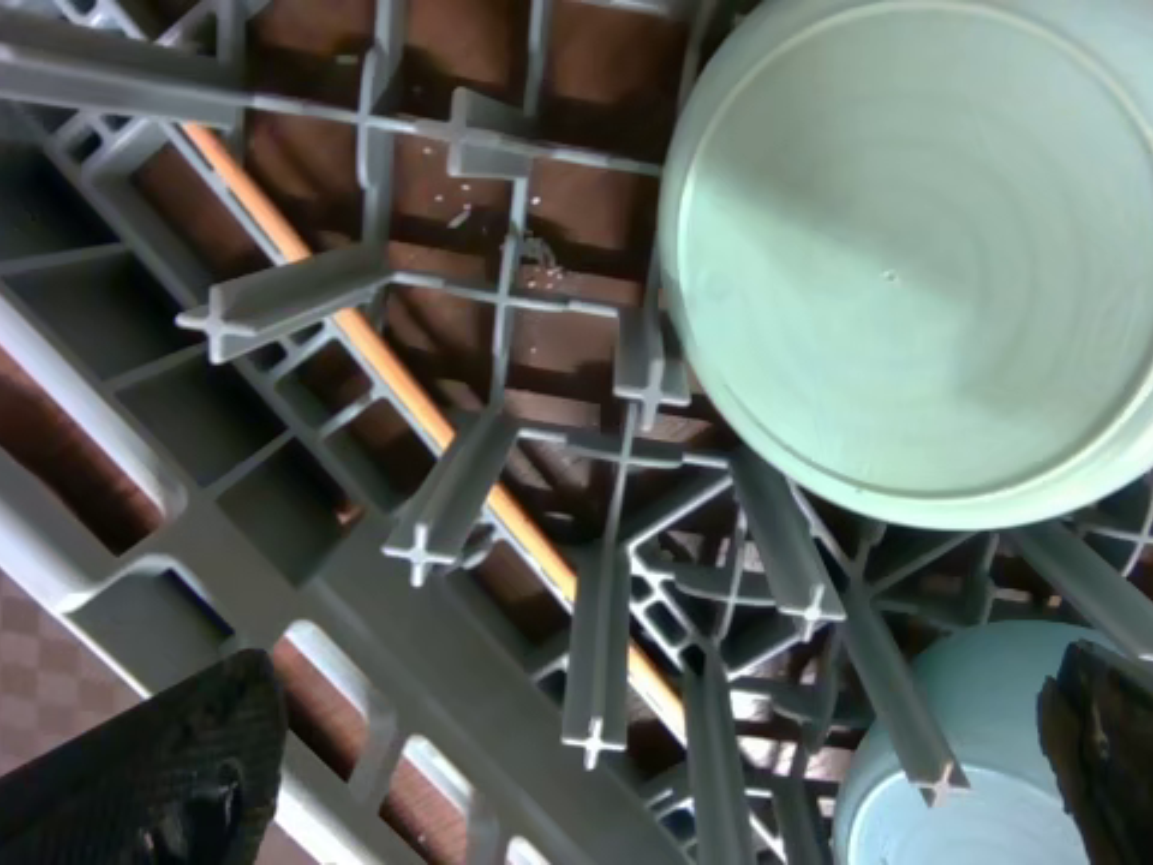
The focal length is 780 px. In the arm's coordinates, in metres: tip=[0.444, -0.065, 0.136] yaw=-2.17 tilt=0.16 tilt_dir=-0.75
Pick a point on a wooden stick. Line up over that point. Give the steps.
Wooden stick: pixel (649, 685)
Where the gripper would land: (643, 431)
Error right in the picture ≈ 0.002 m
Error up in the picture ≈ -0.081 m
Picture right, in the arm's axes = (cos(yaw), sin(yaw)) = (cos(-2.17), sin(-2.17)) = (-0.564, -0.826)
Picture up, in the arm's axes = (-sin(yaw), cos(yaw)) = (0.826, -0.564)
Move = error right × picture right + error up × picture up = 0.002 × (-0.564, -0.826) + (-0.081) × (0.826, -0.564) = (-0.068, 0.044) m
Target = tip + move = (0.444, -0.065) + (-0.068, 0.044) = (0.376, -0.021) m
Length of the move = √((-0.068)² + 0.044²) = 0.081 m
Already lined up (within 0.02 m)? 0.081 ≥ 0.02, so no
